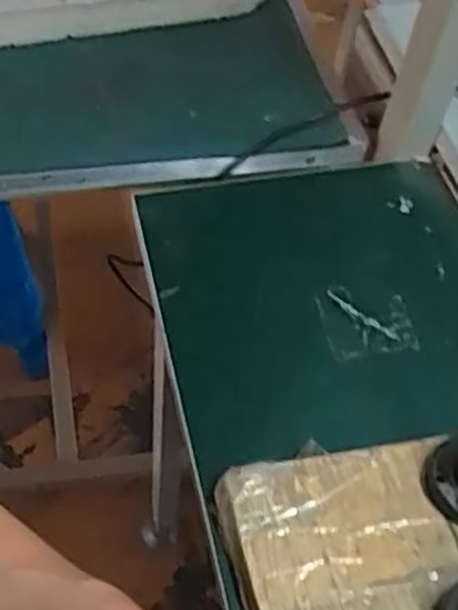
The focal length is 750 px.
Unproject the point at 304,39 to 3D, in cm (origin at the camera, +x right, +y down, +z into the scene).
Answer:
(7.3, -26.8, 79.3)

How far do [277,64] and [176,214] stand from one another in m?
0.24

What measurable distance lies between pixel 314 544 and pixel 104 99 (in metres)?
0.45

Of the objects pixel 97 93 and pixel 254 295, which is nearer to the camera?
pixel 254 295

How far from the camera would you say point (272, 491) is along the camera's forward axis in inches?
17.06

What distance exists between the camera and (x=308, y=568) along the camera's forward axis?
0.41 metres

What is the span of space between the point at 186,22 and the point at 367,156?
0.22 metres

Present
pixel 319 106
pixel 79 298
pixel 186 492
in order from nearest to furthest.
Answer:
pixel 319 106, pixel 186 492, pixel 79 298

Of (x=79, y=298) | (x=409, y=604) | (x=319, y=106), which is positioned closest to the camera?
(x=409, y=604)

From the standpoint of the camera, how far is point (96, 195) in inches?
59.44

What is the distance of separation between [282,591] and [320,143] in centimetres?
38.6

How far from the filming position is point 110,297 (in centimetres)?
164.1

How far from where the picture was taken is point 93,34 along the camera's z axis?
0.71 metres

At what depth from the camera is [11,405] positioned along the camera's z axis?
1.31 meters

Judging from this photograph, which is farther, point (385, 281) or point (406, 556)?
point (385, 281)

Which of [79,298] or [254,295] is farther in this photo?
[79,298]

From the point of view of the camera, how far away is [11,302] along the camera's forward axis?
4.203 ft

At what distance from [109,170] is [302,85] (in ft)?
0.71

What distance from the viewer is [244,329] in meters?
0.53

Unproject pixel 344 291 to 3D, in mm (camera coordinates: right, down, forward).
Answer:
(81, -8, 547)

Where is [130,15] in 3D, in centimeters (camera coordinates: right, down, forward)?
(-9.5, -27.3, 72.0)

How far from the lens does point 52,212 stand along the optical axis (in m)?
1.58

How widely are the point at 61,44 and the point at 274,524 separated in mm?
495
